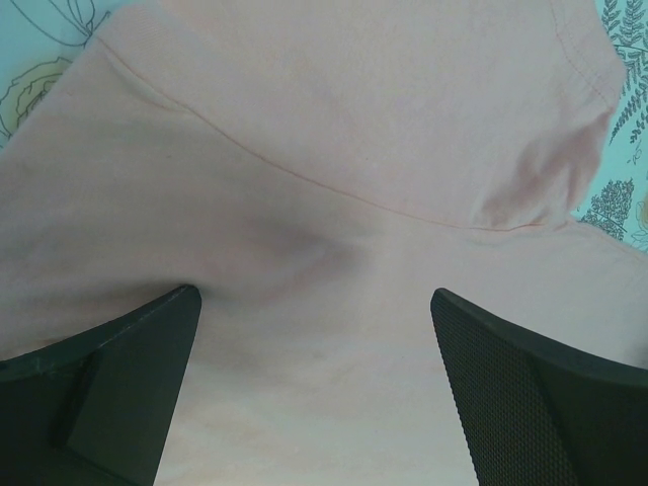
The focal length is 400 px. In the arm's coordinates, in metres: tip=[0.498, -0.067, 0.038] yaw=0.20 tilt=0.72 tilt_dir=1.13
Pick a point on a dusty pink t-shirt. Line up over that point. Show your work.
Dusty pink t-shirt: at (273, 156)
Spot straight below the gripper: (288, 274)
Gap right in the image: about -0.005 m
Gap up in the image: about 0.049 m
Image right, in the arm's axes = (cos(yaw), sin(yaw)) = (cos(0.20), sin(0.20)) = (0.980, 0.199)
Image up, in the arm's axes = (-sin(yaw), cos(yaw)) = (-0.199, 0.980)
Move = gap right * image right + gap up * image up = -0.005 * (0.980, 0.199) + 0.049 * (-0.199, 0.980) = (-0.015, 0.047) m
Target = tip + move = (0.498, -0.067) + (-0.015, 0.047) = (0.483, -0.020) m
Length of the move = sqrt((-0.015)^2 + 0.047^2) = 0.049 m
Lined up to begin with (within 0.02 m)? 0.049 >= 0.02, so no
